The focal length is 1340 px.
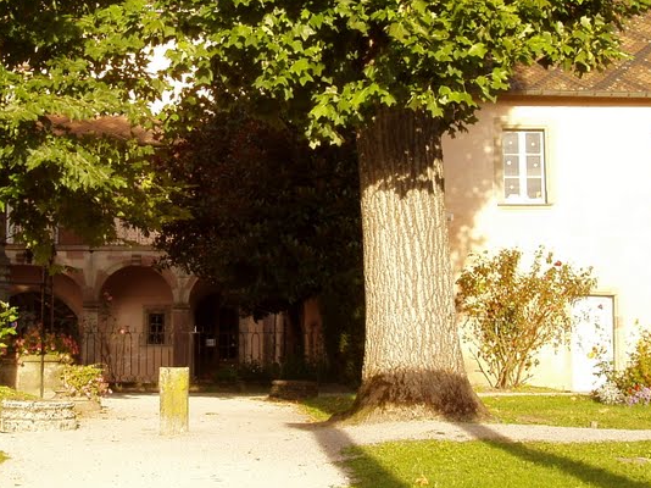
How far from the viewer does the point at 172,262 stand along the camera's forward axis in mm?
26518

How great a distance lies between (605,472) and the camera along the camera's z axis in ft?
32.8

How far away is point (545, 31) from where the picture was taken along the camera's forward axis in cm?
1282

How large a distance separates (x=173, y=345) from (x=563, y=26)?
2191 centimetres

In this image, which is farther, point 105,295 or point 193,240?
point 105,295

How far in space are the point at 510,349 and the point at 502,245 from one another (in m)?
1.84

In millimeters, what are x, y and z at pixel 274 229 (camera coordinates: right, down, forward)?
(-885, -245, 23363)

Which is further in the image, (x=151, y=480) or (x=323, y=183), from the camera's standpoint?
(x=323, y=183)

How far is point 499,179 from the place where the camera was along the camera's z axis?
2290 centimetres

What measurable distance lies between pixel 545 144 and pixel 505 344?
3615 millimetres

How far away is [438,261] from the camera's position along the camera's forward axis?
1423cm

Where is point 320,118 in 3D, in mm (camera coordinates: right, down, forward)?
(-53, -1216, 12993)

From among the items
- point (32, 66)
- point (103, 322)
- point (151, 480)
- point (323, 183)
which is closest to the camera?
point (151, 480)

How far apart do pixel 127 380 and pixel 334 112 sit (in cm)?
2110

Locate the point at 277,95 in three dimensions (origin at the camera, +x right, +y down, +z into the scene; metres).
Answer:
(-0.48, -1.48, 13.33)

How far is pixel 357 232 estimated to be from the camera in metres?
23.2

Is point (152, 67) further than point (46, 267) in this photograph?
Yes

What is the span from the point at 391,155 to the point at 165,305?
22048 millimetres

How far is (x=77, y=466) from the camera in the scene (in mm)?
11389

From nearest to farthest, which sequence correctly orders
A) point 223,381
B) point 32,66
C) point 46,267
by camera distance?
1. point 32,66
2. point 46,267
3. point 223,381

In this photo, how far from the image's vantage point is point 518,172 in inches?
914

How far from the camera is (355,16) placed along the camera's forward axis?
39.9 feet

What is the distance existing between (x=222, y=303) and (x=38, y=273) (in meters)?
5.59
